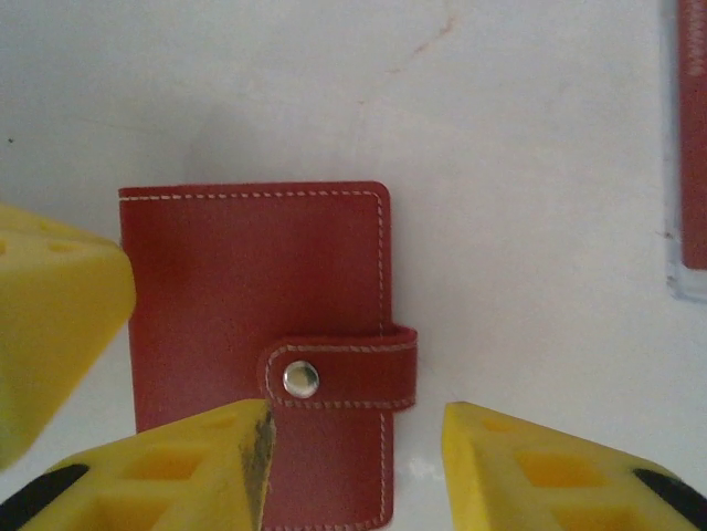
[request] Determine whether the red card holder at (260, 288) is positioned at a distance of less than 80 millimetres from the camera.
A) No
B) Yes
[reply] A
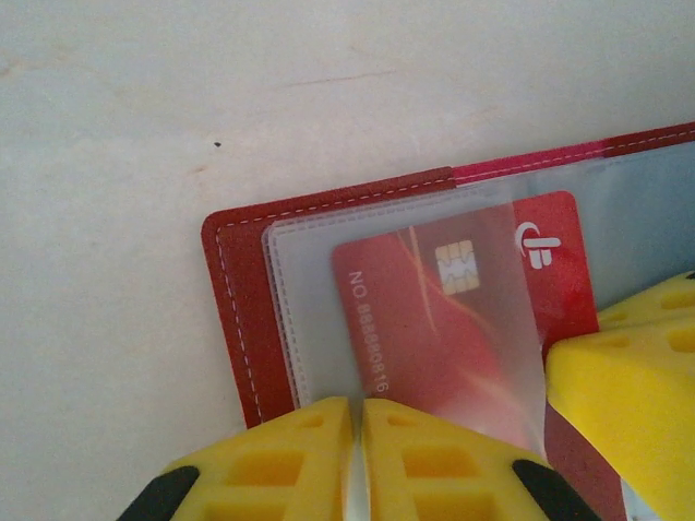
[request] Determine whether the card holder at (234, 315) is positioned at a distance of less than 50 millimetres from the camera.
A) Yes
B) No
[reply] B
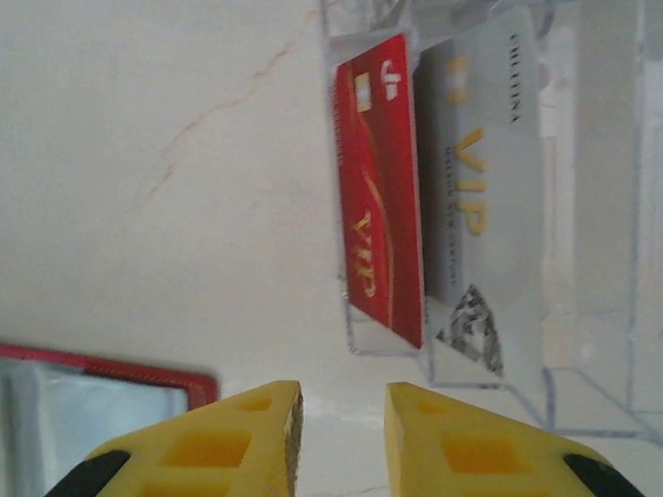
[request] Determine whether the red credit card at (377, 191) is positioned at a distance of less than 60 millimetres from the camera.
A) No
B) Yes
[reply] A
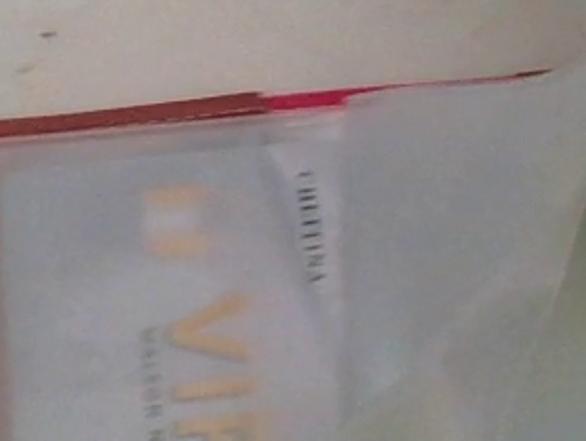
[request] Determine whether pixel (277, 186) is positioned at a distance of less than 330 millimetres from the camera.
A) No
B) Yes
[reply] B
